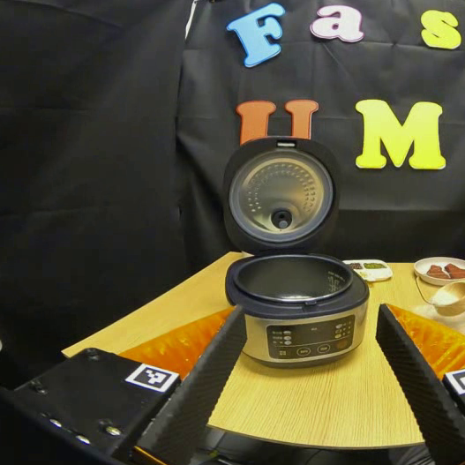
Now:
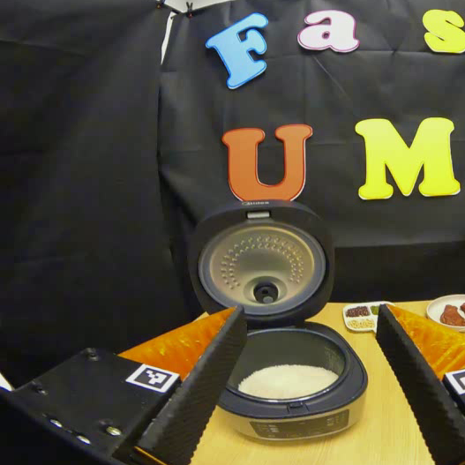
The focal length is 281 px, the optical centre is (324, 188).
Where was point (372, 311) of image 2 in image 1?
[365, 266]
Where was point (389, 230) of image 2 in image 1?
[382, 197]
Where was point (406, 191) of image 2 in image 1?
[397, 162]
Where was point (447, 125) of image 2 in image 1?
[436, 109]
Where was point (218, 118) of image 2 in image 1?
[234, 91]
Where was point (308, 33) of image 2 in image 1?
[319, 23]
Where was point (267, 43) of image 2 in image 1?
[283, 30]
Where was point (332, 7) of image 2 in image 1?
[342, 2]
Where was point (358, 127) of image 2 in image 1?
[358, 106]
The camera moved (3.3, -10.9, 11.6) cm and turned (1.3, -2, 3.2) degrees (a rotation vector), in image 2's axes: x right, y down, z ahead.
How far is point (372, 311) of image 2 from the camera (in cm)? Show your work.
Same point in image 1: (365, 266)
Lens distortion: too large to triangulate
Estimated depth ≈ 71.6 cm
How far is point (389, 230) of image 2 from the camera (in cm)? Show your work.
Same point in image 1: (382, 197)
Lens distortion: too large to triangulate
Estimated depth ≈ 89.8 cm
